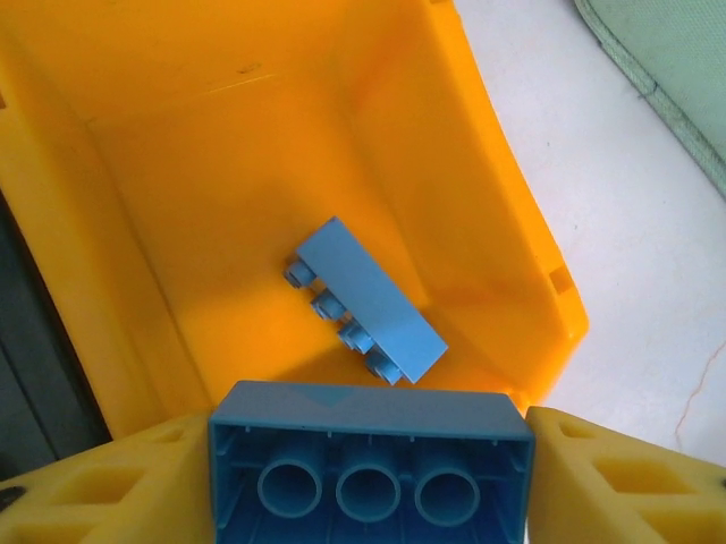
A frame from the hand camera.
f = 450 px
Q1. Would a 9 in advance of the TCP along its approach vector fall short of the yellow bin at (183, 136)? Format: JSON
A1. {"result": false}

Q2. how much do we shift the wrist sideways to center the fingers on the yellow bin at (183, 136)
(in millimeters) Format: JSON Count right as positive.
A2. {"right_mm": -72}

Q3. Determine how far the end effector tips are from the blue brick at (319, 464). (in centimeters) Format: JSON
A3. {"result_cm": 1.4}

